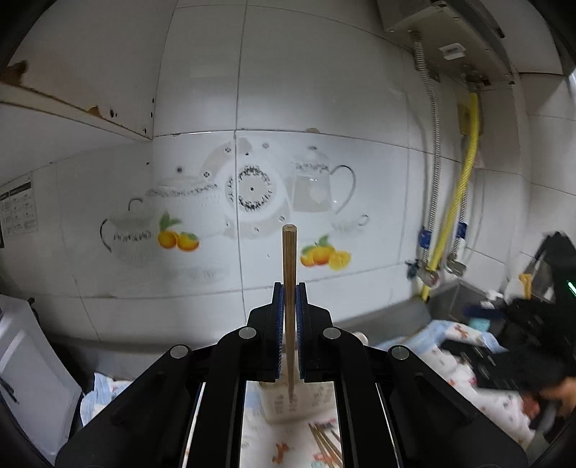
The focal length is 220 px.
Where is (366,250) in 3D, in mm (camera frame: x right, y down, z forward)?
(145, 33, 405)

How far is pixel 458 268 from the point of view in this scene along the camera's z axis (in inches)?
17.16

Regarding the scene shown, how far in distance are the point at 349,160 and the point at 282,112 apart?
0.135 meters

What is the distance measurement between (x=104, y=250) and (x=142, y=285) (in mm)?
88

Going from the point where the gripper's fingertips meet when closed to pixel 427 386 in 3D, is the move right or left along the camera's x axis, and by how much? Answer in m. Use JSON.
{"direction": "right", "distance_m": 0.044}

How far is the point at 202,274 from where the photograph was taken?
1.061 feet

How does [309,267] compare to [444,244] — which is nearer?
[309,267]

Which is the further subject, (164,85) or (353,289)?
(353,289)

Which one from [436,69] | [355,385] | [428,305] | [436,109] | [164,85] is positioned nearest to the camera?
[355,385]

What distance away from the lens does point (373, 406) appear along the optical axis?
44mm

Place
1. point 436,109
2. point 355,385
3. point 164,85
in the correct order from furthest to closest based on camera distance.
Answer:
point 436,109 > point 164,85 > point 355,385

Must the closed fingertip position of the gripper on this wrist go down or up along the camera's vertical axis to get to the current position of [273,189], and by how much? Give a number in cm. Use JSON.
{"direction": "up", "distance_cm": 9.9}

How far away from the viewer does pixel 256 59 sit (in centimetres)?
25.7

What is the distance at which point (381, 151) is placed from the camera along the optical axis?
1.180 ft

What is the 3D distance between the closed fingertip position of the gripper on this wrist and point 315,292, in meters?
0.279

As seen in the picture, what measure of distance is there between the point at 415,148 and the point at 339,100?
0.196 meters

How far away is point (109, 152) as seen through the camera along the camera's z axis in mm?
227

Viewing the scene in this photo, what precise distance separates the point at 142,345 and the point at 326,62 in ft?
1.991

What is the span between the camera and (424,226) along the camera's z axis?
44.1cm

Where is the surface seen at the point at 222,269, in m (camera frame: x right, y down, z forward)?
(-0.106, 0.056, 0.331)

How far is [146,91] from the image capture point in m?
0.195

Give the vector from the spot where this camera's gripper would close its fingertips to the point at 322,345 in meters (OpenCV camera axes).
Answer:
(0.012, 0.008, -0.054)

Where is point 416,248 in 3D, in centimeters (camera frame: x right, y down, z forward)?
(28.9, 3.5, 45.1)

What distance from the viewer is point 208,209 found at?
0.301 m

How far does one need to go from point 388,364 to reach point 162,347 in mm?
413

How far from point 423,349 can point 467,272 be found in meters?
0.291

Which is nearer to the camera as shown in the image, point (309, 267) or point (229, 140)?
point (229, 140)
